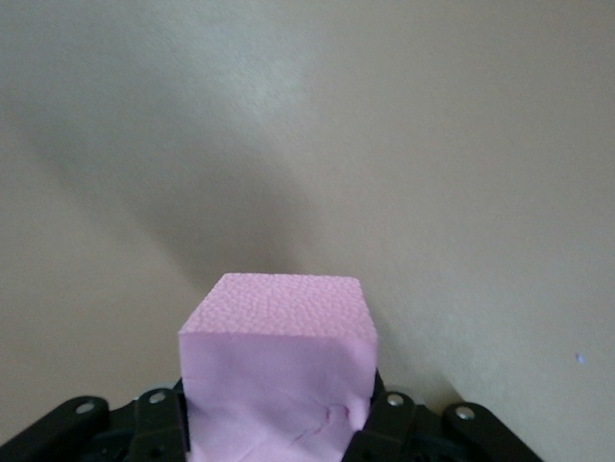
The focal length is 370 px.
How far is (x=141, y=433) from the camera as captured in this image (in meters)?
0.09

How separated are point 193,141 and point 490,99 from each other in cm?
19.4

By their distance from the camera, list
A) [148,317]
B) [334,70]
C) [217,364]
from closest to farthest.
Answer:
[217,364] → [334,70] → [148,317]

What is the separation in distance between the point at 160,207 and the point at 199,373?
163mm

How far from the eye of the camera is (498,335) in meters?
0.25

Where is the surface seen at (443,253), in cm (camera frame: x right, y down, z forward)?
(8.9, 1.2, 24.8)

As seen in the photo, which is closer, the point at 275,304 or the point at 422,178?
the point at 275,304

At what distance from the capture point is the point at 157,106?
24.2 centimetres

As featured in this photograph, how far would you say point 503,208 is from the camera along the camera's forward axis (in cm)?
24.4

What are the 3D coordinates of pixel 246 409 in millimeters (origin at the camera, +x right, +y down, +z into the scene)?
(-20, 54, 115)

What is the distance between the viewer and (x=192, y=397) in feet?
0.39

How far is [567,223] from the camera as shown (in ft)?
0.80

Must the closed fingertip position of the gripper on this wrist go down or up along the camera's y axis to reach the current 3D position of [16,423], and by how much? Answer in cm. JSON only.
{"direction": "down", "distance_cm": 7.4}

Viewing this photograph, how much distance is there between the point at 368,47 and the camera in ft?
0.77

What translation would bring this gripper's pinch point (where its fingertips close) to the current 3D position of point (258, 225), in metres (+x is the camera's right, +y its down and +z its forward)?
(-0.024, -0.069, 0.085)

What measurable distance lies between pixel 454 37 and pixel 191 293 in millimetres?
239

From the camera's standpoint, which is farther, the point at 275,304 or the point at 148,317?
the point at 148,317

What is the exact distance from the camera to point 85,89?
243 millimetres

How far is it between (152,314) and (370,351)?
194mm

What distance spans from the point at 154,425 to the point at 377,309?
18.0cm

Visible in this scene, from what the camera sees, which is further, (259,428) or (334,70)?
(334,70)

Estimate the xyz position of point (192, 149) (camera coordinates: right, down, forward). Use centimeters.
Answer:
(-7.8, -5.6, 24.5)

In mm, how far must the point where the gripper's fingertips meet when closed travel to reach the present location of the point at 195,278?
118

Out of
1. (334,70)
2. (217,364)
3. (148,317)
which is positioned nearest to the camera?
(217,364)

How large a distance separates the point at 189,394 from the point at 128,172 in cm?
17.9

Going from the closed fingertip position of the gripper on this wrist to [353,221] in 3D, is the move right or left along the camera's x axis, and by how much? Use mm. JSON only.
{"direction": "right", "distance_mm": 39}

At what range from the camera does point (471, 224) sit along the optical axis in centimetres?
24.6
